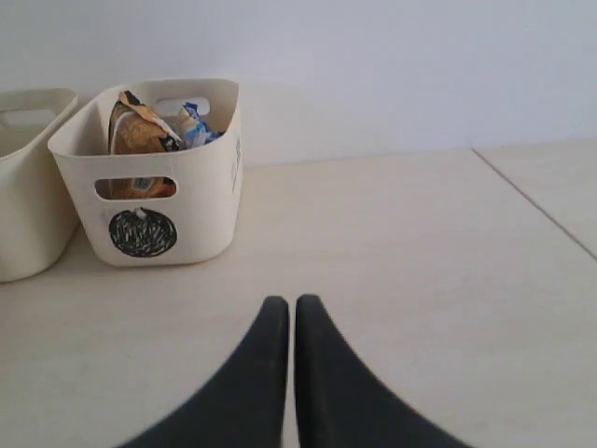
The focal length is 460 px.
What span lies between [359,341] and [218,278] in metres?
0.17

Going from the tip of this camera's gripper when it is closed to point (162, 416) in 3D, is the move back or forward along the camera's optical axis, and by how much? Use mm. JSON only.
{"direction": "forward", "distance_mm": 229}

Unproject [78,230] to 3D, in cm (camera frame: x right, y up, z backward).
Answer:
(-27.1, -3.2, -57.6)

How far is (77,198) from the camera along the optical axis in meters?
0.45

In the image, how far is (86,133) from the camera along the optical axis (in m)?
0.54

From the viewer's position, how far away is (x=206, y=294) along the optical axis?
1.528 feet

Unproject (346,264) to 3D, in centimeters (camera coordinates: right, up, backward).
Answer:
(5.4, -6.5, -49.6)

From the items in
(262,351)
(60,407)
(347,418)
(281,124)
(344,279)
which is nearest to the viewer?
(347,418)

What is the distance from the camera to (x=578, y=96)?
0.71m

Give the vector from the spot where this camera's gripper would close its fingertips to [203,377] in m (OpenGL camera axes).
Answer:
(-0.076, -0.110, -0.258)

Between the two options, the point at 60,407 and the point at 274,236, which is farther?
the point at 274,236

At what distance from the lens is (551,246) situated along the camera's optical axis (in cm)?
50.5

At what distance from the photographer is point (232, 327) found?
0.42m

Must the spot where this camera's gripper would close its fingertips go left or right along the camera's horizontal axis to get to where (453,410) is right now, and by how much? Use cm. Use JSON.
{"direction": "right", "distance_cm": 11.6}

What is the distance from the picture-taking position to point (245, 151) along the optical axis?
0.70 meters

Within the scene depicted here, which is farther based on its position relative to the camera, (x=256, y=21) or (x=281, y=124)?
(x=281, y=124)

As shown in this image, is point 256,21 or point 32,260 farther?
point 256,21

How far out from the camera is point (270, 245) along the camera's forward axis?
53.3 cm

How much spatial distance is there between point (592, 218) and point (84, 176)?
0.56 m

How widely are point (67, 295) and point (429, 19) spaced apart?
55.8cm

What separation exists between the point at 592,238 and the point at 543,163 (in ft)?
0.64

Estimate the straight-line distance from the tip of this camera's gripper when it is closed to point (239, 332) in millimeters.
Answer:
314

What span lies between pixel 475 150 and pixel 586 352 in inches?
16.24

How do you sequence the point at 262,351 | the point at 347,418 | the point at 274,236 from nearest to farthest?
the point at 347,418, the point at 262,351, the point at 274,236

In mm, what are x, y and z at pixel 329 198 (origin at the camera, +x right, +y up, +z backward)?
(45, 8, -623)

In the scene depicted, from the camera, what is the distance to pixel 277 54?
63.1 cm

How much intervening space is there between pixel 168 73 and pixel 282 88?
6.18 inches
